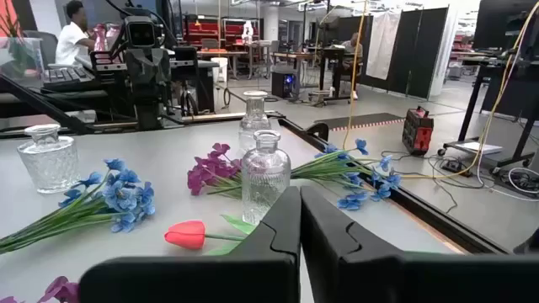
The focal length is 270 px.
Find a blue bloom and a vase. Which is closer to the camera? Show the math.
Blue bloom: pixel (73, 194), depth ≈ 36.2 cm
Vase: pixel (264, 161), depth ≈ 32.7 cm
Depths: 32.7 < 36.2
Closer to the camera: vase
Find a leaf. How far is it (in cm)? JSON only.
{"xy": [237, 222], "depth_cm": 35.1}
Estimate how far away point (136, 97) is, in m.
0.67
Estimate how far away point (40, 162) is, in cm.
40.9
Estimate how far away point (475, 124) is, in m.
3.80
